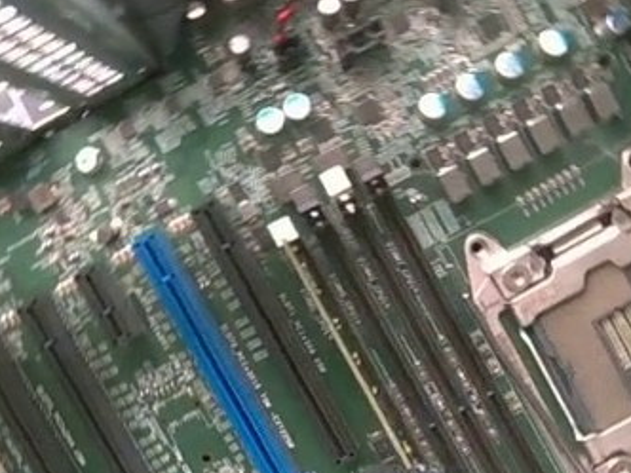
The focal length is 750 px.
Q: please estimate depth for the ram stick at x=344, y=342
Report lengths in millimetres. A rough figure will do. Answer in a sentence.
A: The z-distance from the camera to the ram stick at x=344, y=342 is 234mm.
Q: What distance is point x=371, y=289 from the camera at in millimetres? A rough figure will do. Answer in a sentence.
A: Point x=371, y=289 is at a depth of 233mm.
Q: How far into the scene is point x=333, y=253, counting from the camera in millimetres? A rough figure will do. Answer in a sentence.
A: In camera coordinates, point x=333, y=253 has a depth of 232mm.
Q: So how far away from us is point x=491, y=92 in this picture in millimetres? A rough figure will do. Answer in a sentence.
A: Measured from the camera, point x=491, y=92 is 230mm away.
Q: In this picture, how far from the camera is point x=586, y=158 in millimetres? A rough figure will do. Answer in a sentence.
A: The range from the camera to point x=586, y=158 is 229mm.
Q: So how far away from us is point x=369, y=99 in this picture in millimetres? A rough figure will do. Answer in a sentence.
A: The estimated depth of point x=369, y=99 from the camera is 232mm.
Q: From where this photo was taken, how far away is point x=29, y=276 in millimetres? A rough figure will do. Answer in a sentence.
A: The camera is separated from point x=29, y=276 by 240mm.
